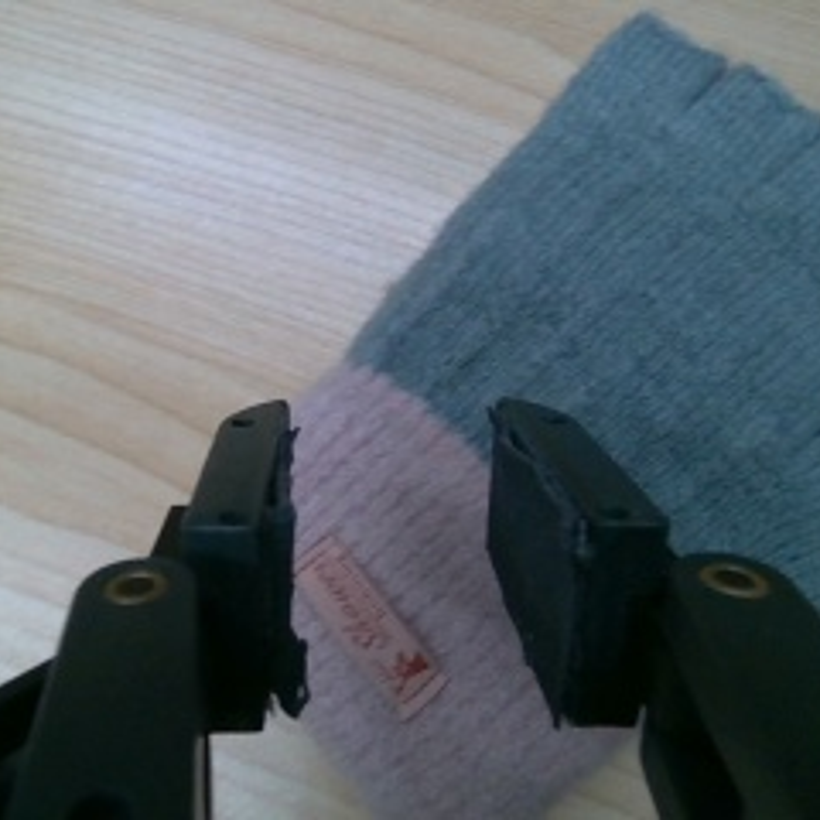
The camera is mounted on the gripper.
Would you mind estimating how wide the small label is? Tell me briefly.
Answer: roughly 1.0 cm
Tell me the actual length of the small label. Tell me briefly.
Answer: Around 3.1 cm long.
